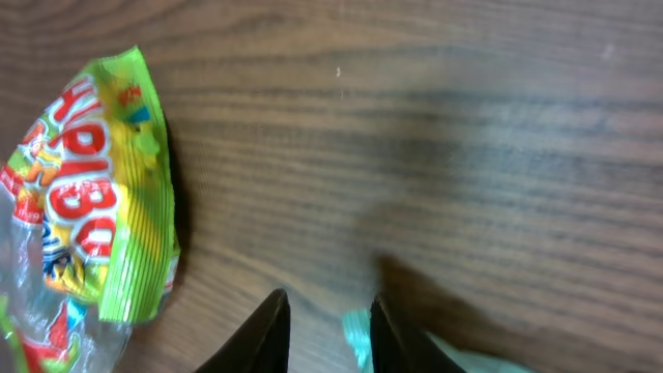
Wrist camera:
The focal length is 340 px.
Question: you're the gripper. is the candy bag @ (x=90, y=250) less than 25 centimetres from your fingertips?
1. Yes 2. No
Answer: 1.

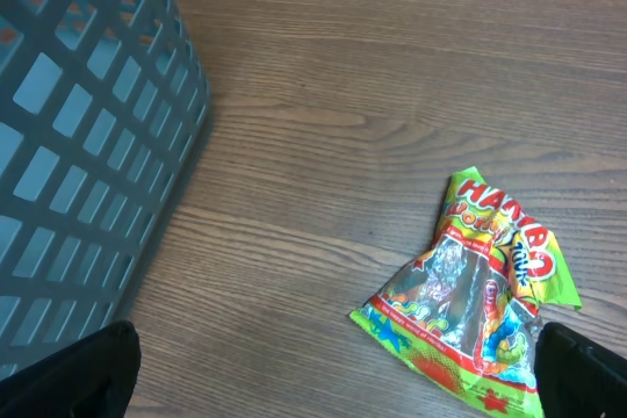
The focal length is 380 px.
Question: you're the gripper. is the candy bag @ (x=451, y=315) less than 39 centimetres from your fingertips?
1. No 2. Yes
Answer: 2.

